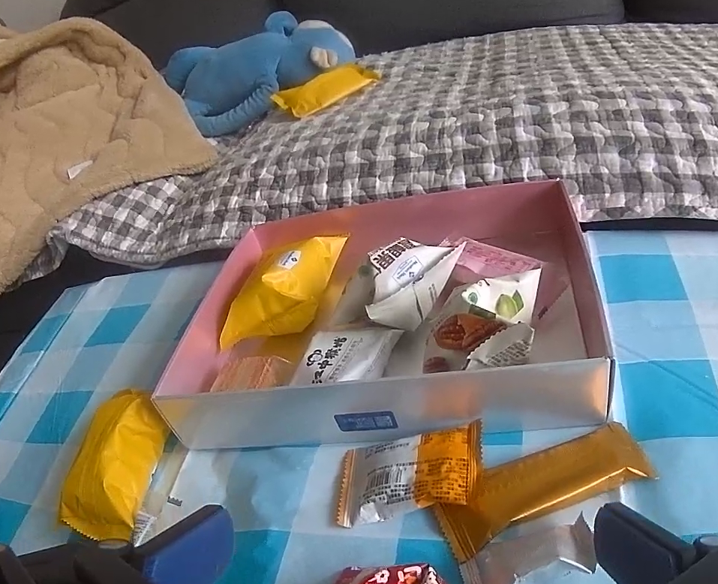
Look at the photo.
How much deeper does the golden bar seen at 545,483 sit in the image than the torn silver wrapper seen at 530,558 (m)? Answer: 0.040
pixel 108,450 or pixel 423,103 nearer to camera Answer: pixel 108,450
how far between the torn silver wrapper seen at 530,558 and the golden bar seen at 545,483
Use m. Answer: 0.048
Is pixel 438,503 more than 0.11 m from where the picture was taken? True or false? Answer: true
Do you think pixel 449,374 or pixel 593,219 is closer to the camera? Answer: pixel 449,374
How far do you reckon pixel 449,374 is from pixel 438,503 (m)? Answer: 0.061
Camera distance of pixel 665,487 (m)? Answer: 0.218
